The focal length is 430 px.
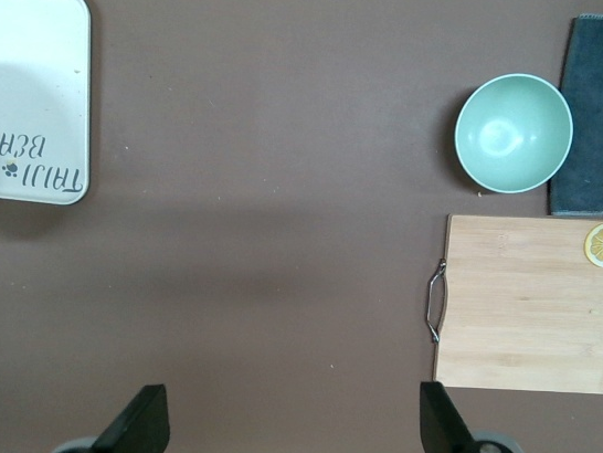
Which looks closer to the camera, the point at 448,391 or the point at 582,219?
the point at 582,219

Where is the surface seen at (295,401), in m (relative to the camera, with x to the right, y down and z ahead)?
(-0.008, 0.247, 0.599)

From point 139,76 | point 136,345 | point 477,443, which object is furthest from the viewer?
point 136,345

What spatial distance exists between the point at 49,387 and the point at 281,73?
54.4cm

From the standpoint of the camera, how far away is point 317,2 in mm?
521

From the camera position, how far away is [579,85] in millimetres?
507

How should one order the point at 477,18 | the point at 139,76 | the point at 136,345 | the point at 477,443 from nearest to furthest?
the point at 477,443 < the point at 477,18 < the point at 139,76 < the point at 136,345

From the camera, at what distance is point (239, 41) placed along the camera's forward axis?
0.54 meters

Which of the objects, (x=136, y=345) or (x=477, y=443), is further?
(x=136, y=345)

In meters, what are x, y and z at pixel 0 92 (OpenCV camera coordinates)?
(-0.384, -0.171, 0.565)

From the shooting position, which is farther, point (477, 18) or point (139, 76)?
point (139, 76)

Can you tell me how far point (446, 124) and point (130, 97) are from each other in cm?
40.1

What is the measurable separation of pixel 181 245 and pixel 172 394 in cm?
21.7

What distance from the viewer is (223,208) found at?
1.857 feet

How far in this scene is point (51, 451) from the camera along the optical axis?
2.084 feet

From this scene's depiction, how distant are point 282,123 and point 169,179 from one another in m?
0.16

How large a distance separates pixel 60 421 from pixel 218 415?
232 mm

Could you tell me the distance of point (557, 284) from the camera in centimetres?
53.8

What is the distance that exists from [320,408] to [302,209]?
28.3 cm

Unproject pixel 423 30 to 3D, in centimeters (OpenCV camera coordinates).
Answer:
(14.9, -24.0, 51.6)

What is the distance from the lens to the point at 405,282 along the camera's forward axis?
1.848 feet

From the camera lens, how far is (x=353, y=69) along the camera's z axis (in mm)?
529

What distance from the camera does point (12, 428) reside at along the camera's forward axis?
2.081 feet
